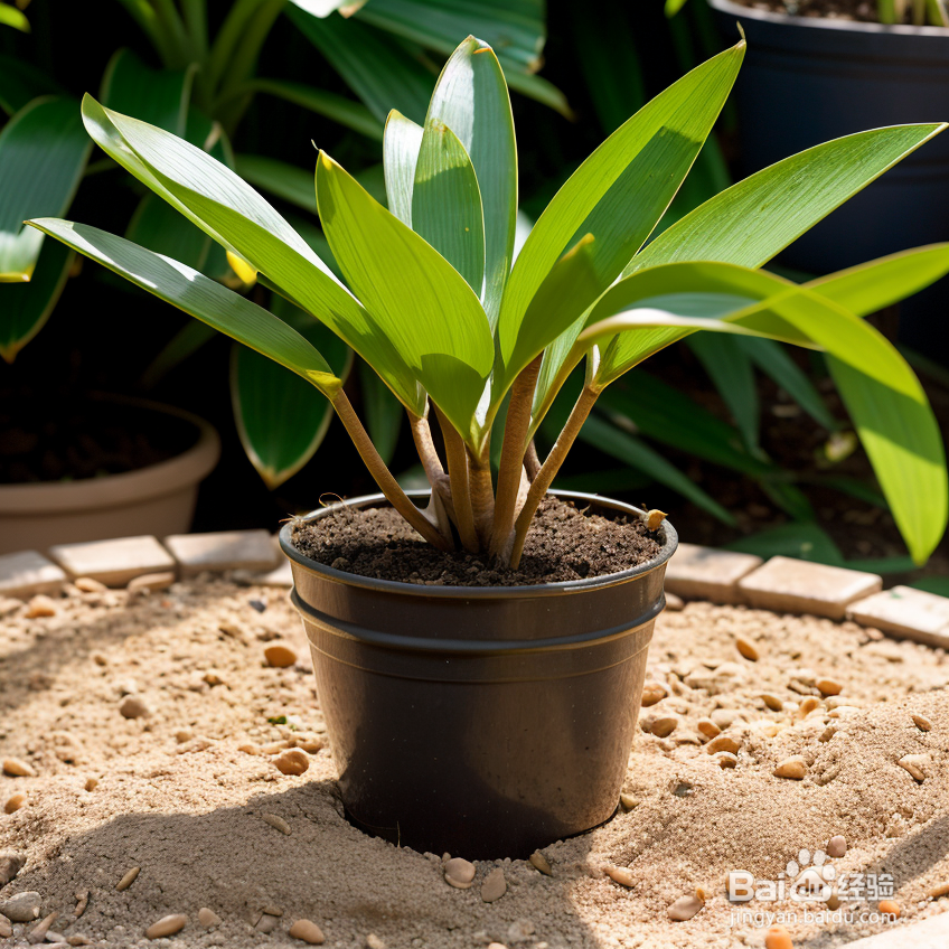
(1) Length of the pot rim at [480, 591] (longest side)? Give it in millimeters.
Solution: about 170 millimetres
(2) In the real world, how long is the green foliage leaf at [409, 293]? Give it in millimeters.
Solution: about 117 millimetres
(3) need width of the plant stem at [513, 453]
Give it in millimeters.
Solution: about 9 millimetres
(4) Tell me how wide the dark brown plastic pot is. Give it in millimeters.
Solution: about 167 millimetres
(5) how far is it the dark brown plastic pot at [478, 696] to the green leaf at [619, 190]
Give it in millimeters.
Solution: about 232 millimetres
